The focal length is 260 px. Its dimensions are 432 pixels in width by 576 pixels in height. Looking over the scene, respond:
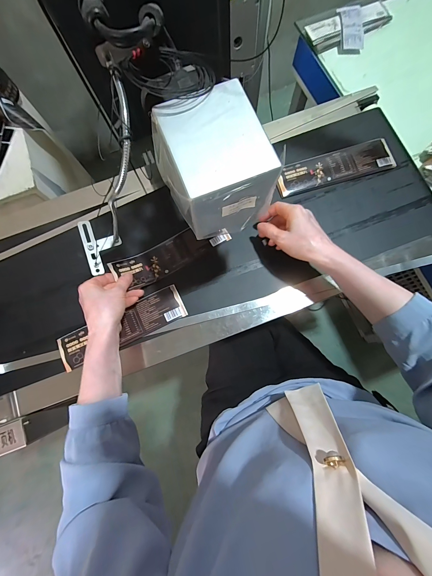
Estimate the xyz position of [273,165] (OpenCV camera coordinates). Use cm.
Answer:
(5.5, -11.7, 24.6)

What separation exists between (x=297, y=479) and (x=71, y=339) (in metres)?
0.416

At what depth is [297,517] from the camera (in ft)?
0.730

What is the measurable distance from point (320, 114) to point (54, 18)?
0.494 meters

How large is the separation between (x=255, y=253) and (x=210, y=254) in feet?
0.280

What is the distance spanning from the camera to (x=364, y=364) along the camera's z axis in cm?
105.0

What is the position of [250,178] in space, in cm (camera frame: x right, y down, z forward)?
(3.3, -10.4, 24.5)

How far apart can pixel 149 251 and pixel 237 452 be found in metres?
0.370

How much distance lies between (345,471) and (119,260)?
444 millimetres

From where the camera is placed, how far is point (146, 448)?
1024 mm

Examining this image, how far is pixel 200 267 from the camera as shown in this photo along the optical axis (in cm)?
49.6

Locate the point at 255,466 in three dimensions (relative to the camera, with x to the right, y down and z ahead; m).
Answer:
(0.049, 0.223, 0.322)

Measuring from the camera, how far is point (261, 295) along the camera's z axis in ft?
1.559

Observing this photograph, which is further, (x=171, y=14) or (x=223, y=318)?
(x=223, y=318)

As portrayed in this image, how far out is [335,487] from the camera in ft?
0.777

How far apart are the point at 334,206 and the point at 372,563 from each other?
50.4 centimetres

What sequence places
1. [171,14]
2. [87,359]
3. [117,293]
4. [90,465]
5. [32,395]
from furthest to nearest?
[32,395] → [117,293] → [87,359] → [90,465] → [171,14]

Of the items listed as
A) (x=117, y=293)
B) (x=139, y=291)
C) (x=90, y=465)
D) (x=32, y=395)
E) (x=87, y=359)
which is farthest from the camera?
(x=32, y=395)

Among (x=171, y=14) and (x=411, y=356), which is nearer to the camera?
(x=171, y=14)

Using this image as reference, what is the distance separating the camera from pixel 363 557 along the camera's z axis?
182 mm

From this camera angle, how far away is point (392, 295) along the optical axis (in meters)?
0.362

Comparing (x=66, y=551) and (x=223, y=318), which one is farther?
(x=223, y=318)

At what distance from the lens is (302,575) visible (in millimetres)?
185
